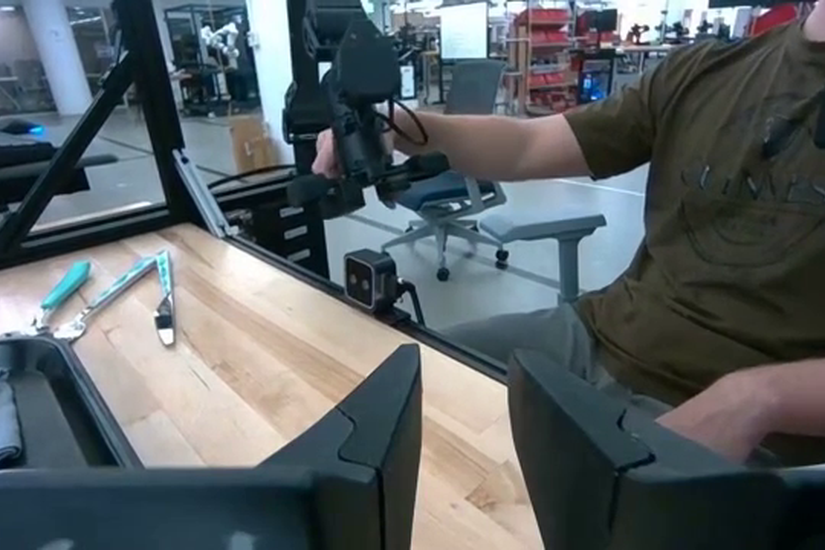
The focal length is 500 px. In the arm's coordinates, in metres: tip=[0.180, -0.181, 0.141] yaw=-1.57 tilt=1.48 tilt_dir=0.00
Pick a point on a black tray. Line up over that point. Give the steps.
Black tray: pixel (74, 437)
Spot straight below the gripper: below the image
Gap right in the image ≈ -0.241 m
Gap up in the image ≈ 0.152 m
Image right, in the arm's axes = (cos(yaw), sin(yaw)) = (cos(-1.57), sin(-1.57)) = (0.001, -1.000)
Image up, in the arm's axes = (-sin(yaw), cos(yaw)) = (1.000, 0.001)
Move = gap right × image right + gap up × image up = -0.241 × (0.001, -1.000) + 0.152 × (1.000, 0.001) = (0.152, 0.241) m
New position = tip + move = (0.180, -0.181) + (0.152, 0.241) = (0.332, 0.060) m
Distance to move = √(0.152² + 0.241²) = 0.285 m
Lined up before the move (within 0.02 m)? 0.285 ≥ 0.02, so no
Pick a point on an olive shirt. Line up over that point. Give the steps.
Olive shirt: pixel (760, 283)
Spot straight below the gripper: below the image
Gap right in the image ≈ 0.285 m
Gap up in the image ≈ 0.301 m
Image right, in the arm's axes = (cos(yaw), sin(yaw)) = (cos(-1.57), sin(-1.57)) = (0.001, -1.000)
Image up, in the arm's axes = (-sin(yaw), cos(yaw)) = (1.000, 0.001)
Move = gap right × image right + gap up × image up = 0.285 × (0.001, -1.000) + 0.301 × (1.000, 0.001) = (0.301, -0.285) m
New position = tip + move = (0.180, -0.181) + (0.301, -0.285) = (0.481, -0.466) m
Distance to move = √(0.301² + (-0.285)²) = 0.415 m
Lined up before the move (within 0.02 m)? 0.415 ≥ 0.02, so no
